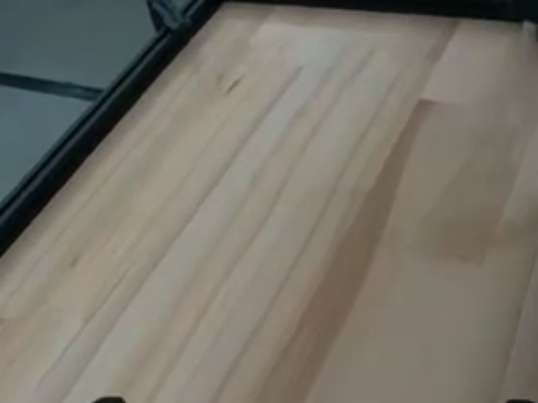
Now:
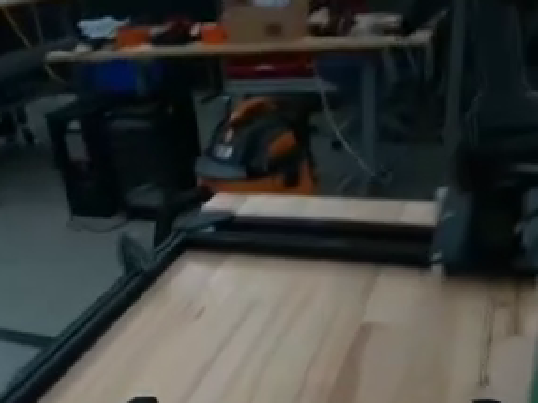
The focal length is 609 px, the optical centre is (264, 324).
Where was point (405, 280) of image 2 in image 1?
[486, 40]
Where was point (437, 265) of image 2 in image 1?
[527, 21]
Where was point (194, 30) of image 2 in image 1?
out of view
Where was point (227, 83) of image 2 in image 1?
out of view
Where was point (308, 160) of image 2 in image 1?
out of view
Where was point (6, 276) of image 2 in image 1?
[75, 21]
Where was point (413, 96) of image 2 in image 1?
out of view
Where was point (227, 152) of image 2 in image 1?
out of view
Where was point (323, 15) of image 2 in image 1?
out of view
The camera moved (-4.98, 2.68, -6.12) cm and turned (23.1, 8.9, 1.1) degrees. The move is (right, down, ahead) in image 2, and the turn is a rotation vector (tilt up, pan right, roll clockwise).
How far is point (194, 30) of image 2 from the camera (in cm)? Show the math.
Match in image 1: out of view, so can't triangulate
Depth by eye ≈ 286.6 cm
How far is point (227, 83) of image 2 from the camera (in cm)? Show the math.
Match in image 1: out of view, so can't triangulate
Depth by eye ≈ 356.8 cm
